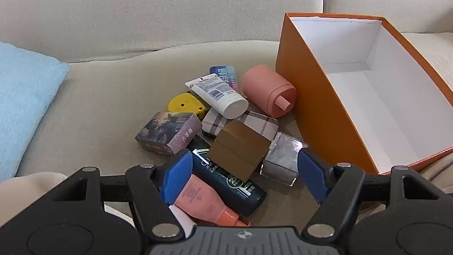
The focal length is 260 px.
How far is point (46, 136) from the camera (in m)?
0.35
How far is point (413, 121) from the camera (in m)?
0.39
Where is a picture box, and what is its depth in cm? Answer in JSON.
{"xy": [169, 132], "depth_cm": 31.4}
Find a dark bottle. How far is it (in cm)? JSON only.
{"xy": [232, 183], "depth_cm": 30.2}
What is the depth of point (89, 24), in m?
0.51
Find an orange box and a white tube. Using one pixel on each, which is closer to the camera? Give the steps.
Orange box: at (317, 102), depth: about 32.8 cm
White tube: at (218, 95), depth: about 38.4 cm
Depths: 32.8 < 38.4
Answer: orange box
